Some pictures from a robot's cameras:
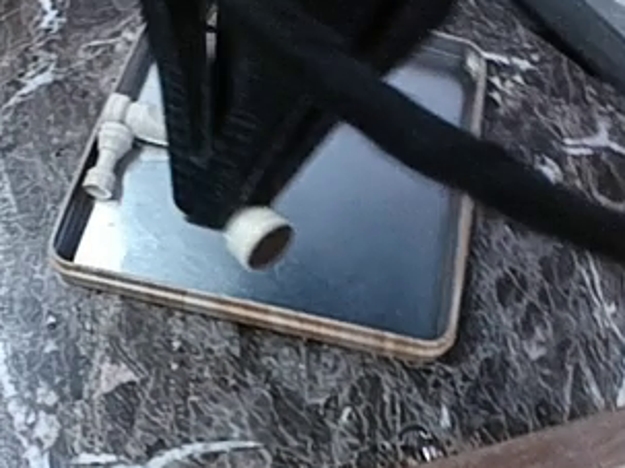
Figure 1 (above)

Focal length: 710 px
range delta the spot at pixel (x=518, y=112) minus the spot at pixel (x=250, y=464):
9 centimeters.
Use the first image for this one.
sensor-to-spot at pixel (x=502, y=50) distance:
37 centimeters.
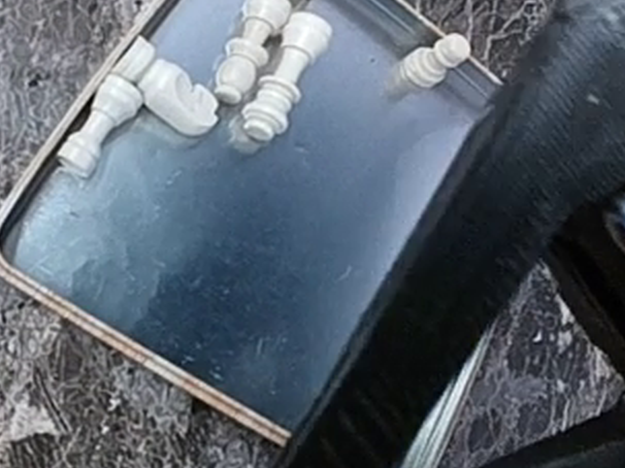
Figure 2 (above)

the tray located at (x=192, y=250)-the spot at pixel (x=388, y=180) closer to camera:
The tray located at (x=192, y=250).
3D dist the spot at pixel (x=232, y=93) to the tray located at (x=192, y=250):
5 centimeters.
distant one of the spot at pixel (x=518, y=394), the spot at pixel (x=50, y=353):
The spot at pixel (x=518, y=394).
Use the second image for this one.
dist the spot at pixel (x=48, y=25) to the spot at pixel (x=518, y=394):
23 centimeters.
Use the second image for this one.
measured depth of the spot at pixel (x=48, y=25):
22 centimeters.
